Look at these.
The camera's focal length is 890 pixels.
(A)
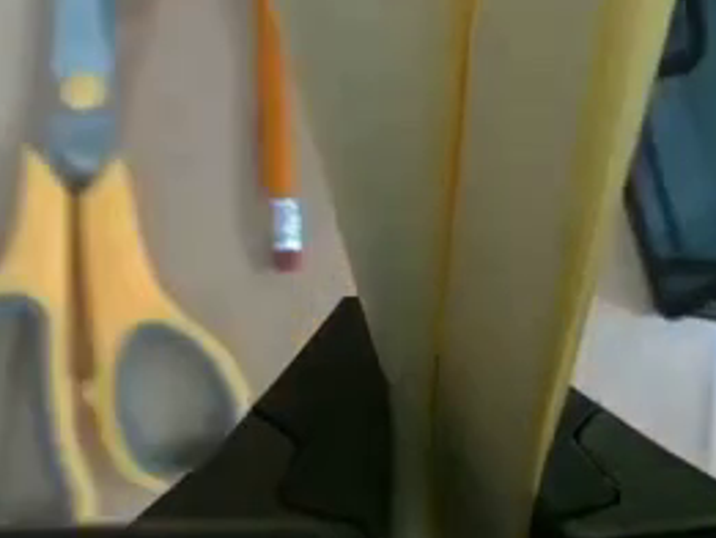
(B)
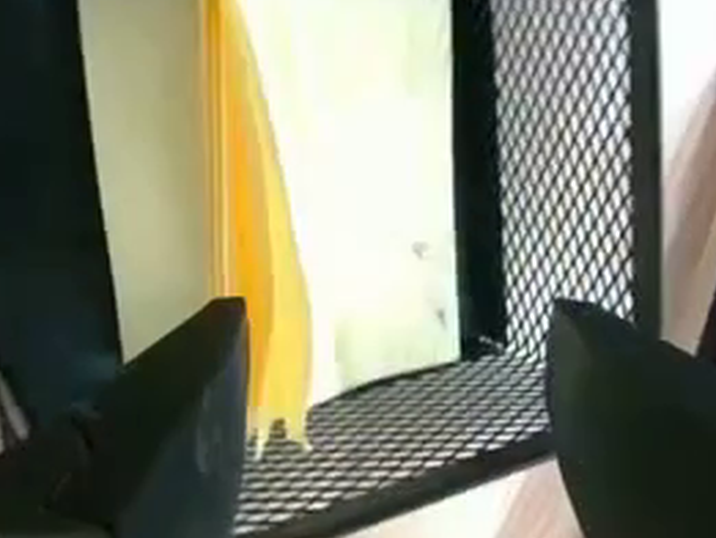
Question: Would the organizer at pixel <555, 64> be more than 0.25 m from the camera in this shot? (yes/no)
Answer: No

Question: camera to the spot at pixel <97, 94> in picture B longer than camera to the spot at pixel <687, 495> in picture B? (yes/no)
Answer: Yes

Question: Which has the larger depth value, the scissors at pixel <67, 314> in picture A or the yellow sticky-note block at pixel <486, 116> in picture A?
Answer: The scissors

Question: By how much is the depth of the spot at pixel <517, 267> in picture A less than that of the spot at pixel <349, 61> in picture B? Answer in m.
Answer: 0.093 m

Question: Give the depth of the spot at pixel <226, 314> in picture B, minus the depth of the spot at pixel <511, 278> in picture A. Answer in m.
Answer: 0.026 m

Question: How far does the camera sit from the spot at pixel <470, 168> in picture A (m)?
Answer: 0.079 m

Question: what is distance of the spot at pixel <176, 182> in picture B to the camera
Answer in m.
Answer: 0.140 m

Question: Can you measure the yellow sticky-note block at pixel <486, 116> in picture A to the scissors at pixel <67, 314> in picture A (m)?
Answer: 0.169 m

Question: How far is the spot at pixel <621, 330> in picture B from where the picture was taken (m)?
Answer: 0.098 m

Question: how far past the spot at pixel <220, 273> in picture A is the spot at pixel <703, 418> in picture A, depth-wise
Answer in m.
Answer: 0.073 m

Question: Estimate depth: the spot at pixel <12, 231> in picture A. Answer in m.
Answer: 0.219 m

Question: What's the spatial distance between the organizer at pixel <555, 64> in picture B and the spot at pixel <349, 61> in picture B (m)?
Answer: 0.038 m

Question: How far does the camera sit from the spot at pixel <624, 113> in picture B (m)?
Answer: 0.151 m

